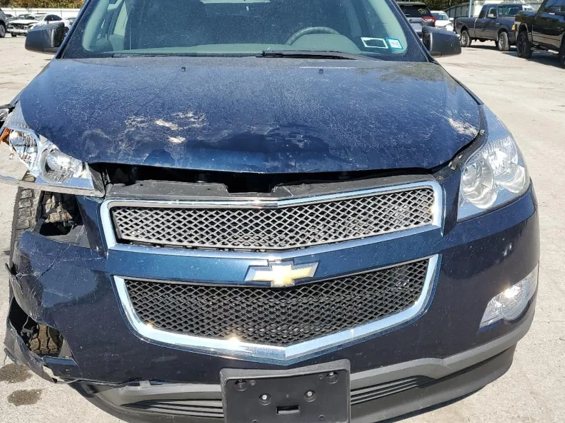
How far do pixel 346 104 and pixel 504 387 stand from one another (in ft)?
4.53

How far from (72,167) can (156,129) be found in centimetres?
29

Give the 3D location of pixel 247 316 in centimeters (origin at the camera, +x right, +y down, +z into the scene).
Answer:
(-10, 30, 190)

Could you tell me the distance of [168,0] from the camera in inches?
135

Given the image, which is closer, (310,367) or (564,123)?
(310,367)

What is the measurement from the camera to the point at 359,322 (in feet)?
6.47

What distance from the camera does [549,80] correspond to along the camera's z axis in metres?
13.7

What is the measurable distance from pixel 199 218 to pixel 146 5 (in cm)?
195

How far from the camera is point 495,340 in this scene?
7.17 feet

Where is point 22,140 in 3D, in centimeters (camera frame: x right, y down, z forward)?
(-90, -25, 223)

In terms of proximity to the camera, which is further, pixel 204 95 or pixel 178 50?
pixel 178 50

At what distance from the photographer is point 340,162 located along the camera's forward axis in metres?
1.96

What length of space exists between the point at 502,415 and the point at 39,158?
1961mm

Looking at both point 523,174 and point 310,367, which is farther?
point 523,174

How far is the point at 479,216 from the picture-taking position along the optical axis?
2096 millimetres

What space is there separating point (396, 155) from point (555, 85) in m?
12.1

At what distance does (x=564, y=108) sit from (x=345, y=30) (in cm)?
752

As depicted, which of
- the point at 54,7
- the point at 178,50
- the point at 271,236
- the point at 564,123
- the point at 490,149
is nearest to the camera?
the point at 271,236

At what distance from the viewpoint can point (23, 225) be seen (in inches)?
88.3

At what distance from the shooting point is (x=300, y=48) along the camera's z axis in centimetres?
326

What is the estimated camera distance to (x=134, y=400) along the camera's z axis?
1990 millimetres

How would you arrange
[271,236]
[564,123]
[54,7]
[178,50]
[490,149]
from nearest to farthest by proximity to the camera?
[271,236]
[490,149]
[178,50]
[564,123]
[54,7]

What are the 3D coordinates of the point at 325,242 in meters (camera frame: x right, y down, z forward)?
(0.12, 0.09, 1.90)
